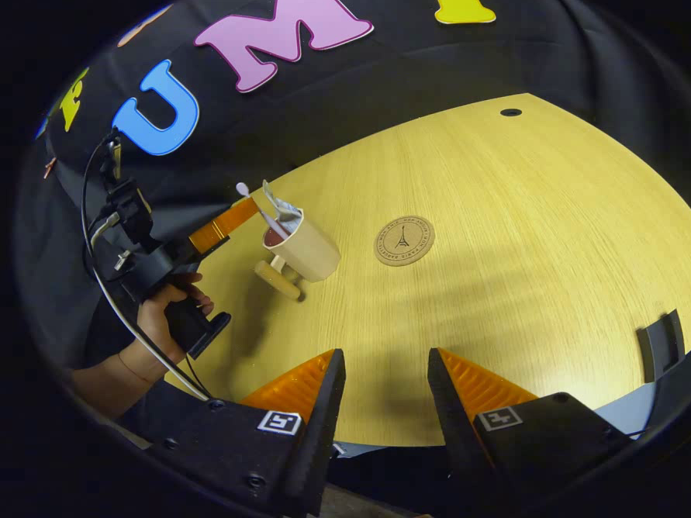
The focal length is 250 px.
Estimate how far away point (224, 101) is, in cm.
45.6
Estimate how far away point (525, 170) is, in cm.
33.4
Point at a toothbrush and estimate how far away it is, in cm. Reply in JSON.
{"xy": [277, 229], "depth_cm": 34.0}
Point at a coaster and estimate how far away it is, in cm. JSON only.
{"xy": [405, 240], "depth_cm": 35.6}
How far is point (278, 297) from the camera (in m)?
0.402
